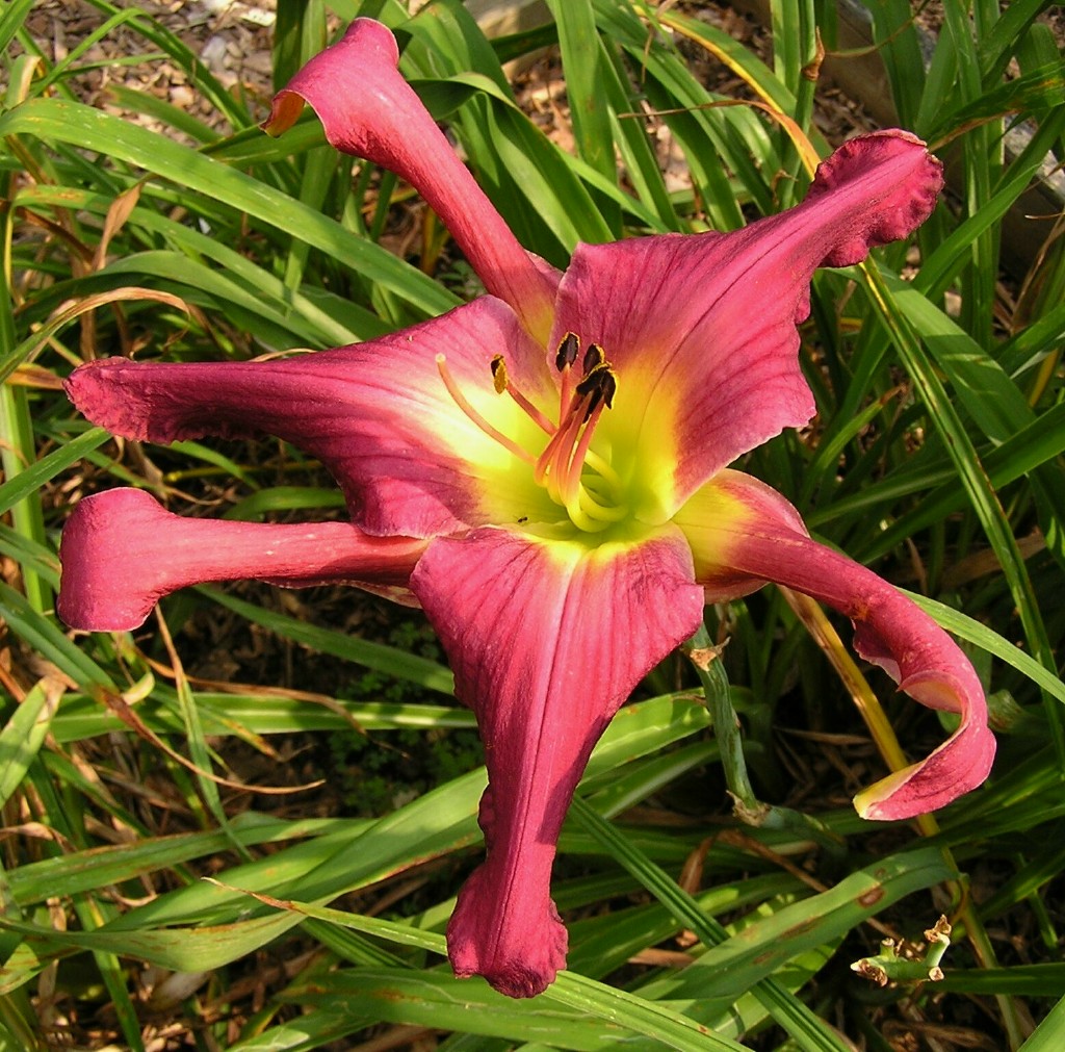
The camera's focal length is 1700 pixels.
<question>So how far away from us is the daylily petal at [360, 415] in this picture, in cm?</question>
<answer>around 31.4 cm</answer>
